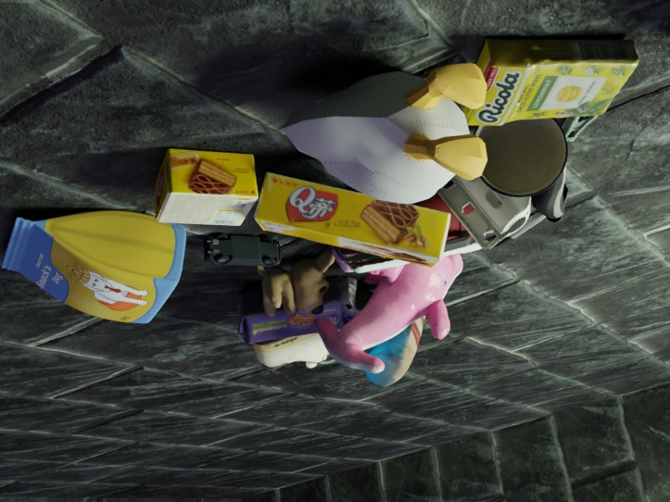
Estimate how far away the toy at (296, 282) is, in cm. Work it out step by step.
Endpoints: (261, 283), (328, 283)
Actual size: about 10.5 cm
Apparent size = 328 - 261 = 67 px
Focal length: about 850 px
Distance = focal length * actual size / apparent size = 850 * 10.5 / 67 = 133.2 cm
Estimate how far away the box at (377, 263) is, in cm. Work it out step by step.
Endpoints: (336, 262), (481, 248)
Actual size: about 21.0 cm
Apparent size = sqrt((481 - 336)^2 + (262 - 248)^2) = 146 px
Distance = focal length * actual size / apparent size = 850 * 21.0 / 146 = 122.3 cm
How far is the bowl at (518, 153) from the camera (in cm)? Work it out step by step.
Endpoints: (487, 157), (567, 157)
Actual size: about 9.8 cm
Apparent size = 567 - 487 = 80 px
Distance = focal length * actual size / apparent size = 850 * 9.8 / 80 = 104.1 cm
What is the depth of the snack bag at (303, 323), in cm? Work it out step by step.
Endpoints: (240, 320), (357, 310)
Actual size: about 19.5 cm
Apparent size = sqrt((357 - 240)^2 + (320 - 310)^2) = 117 px
Distance = focal length * actual size / apparent size = 850 * 19.5 / 117 = 141.7 cm
